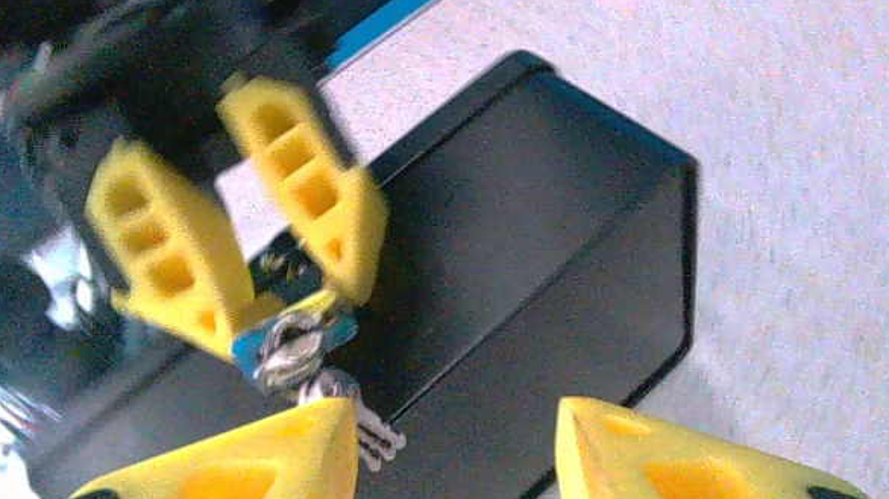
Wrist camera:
Q1. What advance is still needed to bring the fingertips level with the key seen at [378, 440] (mm)? A rough figure will do.
A1. The gripper's remaining advance to be level with the key seen at [378, 440] is 53 mm.

Q2. In this wrist-cam shot, is the key seen at [378, 440] on the left or the right side of the fingers?
A2. To center on the key seen at [378, 440], the arm must translate left.

